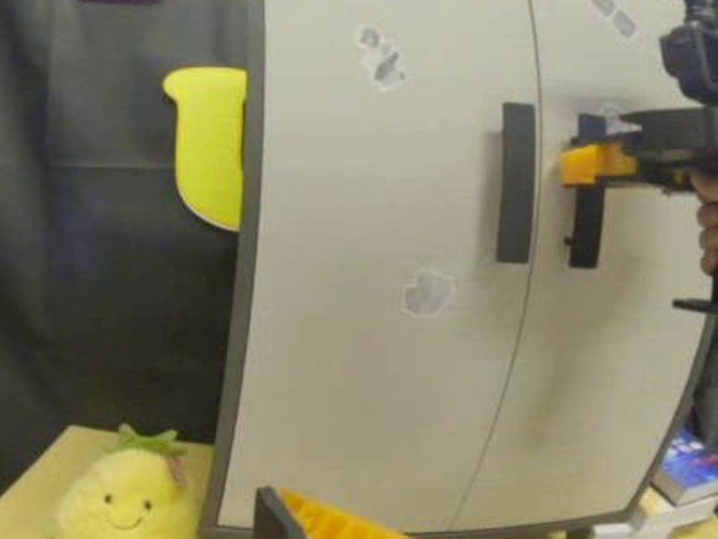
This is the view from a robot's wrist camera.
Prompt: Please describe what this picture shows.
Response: A pale two-door cabinet with dark handles stands before a dark curtain, with a smiling yellow plush toy at the lower left and orange-tipped grippers in view.

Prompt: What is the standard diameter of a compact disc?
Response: A standard compact disc is 12 centimetres in diameter.

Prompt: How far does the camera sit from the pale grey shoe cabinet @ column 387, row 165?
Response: 25.1 cm

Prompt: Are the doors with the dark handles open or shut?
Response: Shut

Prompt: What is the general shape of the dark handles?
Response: Long, narrow vertical bars

